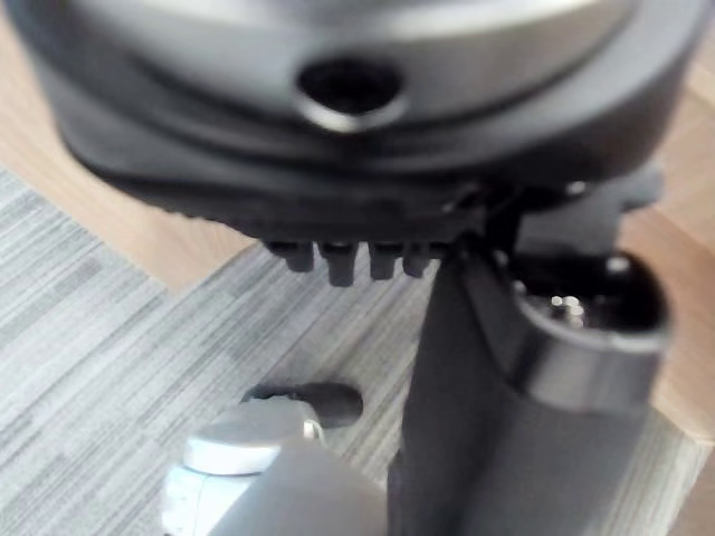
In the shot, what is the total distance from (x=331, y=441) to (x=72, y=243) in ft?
1.808

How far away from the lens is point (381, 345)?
58.9cm

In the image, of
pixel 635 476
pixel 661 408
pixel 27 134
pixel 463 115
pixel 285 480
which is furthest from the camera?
pixel 661 408

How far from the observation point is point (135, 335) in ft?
1.758

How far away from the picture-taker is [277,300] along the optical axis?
585 mm

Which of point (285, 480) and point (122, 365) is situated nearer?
point (285, 480)

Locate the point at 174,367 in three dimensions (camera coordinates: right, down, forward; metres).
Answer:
(-0.314, 0.123, 0.530)

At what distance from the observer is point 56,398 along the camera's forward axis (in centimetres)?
49.4

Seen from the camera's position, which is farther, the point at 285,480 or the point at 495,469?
the point at 285,480

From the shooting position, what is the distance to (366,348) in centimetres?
58.3

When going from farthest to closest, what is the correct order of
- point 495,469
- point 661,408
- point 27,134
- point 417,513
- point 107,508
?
point 661,408 > point 107,508 > point 27,134 > point 417,513 > point 495,469

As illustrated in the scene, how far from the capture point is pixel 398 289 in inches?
24.56

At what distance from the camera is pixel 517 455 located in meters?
0.061

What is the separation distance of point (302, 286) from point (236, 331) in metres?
0.133

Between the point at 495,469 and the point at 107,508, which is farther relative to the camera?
the point at 107,508

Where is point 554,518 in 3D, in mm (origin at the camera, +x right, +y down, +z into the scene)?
(40, 51, 75)

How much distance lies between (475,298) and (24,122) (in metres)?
0.333

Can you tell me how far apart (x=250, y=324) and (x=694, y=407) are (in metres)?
0.799

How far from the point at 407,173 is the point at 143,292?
2.117 ft

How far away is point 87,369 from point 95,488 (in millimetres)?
171

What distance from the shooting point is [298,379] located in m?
0.552

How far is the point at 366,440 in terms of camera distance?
540 mm

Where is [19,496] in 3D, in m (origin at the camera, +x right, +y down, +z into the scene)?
(-0.493, 0.286, 0.448)
